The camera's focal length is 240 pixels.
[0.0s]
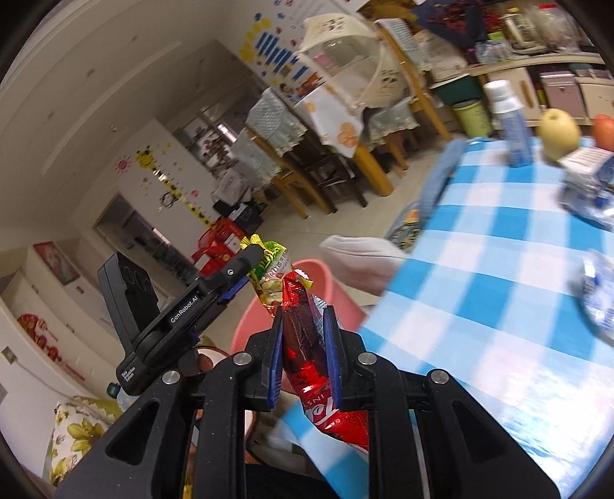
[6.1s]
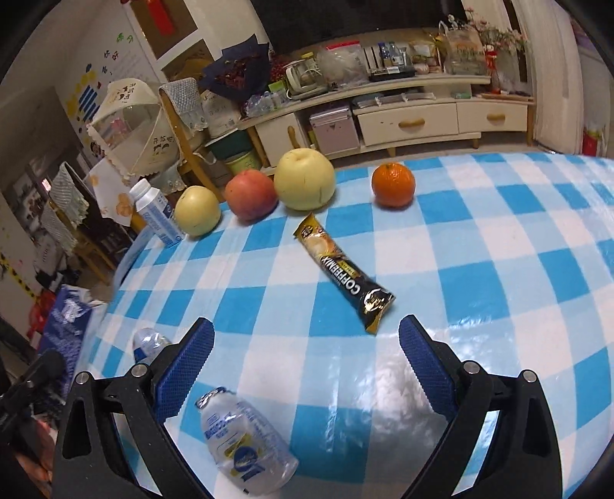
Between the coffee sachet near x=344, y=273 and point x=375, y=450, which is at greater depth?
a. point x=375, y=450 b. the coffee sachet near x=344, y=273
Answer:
b. the coffee sachet near x=344, y=273
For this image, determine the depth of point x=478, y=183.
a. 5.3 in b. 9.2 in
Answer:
b. 9.2 in
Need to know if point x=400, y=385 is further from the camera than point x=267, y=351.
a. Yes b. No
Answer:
b. No
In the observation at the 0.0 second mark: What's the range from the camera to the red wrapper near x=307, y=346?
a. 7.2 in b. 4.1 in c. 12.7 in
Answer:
b. 4.1 in
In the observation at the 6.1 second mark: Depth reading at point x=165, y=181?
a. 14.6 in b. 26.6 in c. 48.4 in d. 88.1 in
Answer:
c. 48.4 in
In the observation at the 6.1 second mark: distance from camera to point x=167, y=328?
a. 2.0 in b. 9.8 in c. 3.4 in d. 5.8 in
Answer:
b. 9.8 in
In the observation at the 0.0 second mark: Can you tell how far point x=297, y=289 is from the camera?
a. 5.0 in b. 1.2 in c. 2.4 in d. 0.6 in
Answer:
a. 5.0 in
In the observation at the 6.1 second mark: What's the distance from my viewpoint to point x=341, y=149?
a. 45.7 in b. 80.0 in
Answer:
a. 45.7 in
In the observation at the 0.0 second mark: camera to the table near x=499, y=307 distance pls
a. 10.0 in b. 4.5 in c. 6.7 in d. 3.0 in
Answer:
c. 6.7 in
